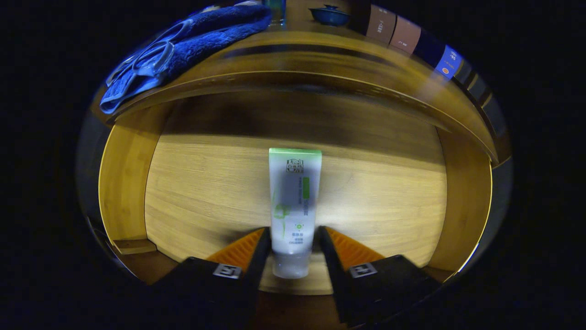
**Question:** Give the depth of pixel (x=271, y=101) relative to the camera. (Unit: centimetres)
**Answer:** 17.5cm

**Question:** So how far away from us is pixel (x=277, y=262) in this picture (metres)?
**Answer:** 0.122m

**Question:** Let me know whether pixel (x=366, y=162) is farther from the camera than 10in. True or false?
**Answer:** false

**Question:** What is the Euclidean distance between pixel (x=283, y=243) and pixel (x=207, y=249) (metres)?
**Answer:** 0.112m

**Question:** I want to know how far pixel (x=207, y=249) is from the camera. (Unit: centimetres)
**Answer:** 14.2cm

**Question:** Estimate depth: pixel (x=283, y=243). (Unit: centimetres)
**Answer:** 12.1cm

